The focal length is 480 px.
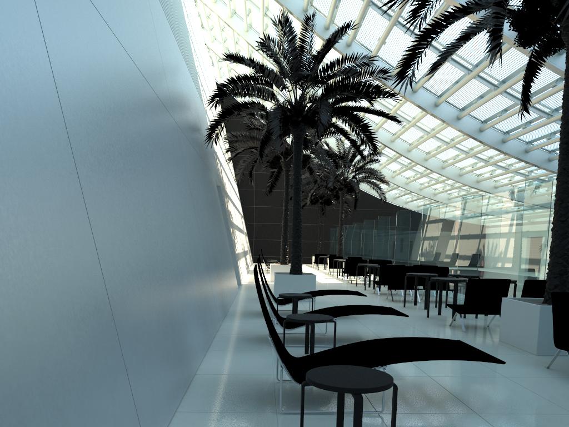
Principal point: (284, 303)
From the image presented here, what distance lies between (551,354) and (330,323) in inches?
136

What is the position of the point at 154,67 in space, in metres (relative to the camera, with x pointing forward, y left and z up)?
(6.50, 1.74, 3.17)

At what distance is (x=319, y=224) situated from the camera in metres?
33.4

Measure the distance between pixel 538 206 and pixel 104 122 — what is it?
8.03 meters

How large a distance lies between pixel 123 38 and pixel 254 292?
936cm

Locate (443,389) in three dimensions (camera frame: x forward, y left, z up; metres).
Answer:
(4.64, -1.52, -0.82)

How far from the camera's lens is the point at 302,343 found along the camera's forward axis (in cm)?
665

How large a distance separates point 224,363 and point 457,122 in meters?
15.9

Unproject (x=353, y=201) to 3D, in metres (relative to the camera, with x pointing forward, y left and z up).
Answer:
(36.50, -5.17, 7.69)

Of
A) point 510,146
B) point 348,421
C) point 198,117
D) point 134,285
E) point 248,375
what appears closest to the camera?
point 134,285

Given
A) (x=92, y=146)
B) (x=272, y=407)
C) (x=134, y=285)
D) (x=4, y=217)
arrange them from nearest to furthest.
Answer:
(x=4, y=217) → (x=92, y=146) → (x=134, y=285) → (x=272, y=407)

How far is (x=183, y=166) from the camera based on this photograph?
289 inches

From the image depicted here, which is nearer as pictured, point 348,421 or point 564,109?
point 348,421

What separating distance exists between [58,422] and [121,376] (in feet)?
2.77

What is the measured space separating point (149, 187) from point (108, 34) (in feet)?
4.28

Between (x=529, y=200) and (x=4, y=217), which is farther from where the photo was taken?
(x=529, y=200)

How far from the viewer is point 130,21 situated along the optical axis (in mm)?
5407

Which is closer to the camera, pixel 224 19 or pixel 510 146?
pixel 510 146

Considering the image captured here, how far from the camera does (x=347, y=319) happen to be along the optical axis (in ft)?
29.5

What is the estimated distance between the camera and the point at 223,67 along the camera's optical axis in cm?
3168

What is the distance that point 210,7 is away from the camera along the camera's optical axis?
22581 mm

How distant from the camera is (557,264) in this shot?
6.63m

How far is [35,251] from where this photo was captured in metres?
2.03
